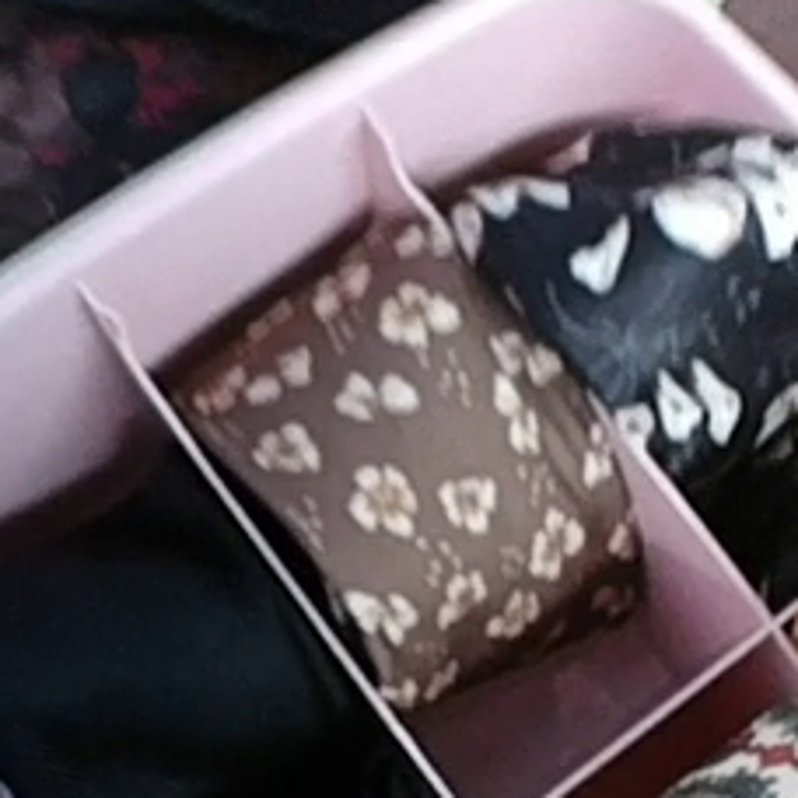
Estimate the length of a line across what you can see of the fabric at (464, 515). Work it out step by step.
Actual size ≈ 7.9 cm
Edge pixels: (300, 288), (554, 640)
Apparent size = √((554 - 300)² + (640 - 288)²) = 434 px
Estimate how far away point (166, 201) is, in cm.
19.3
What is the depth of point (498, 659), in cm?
21.0
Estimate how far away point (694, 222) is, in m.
0.176
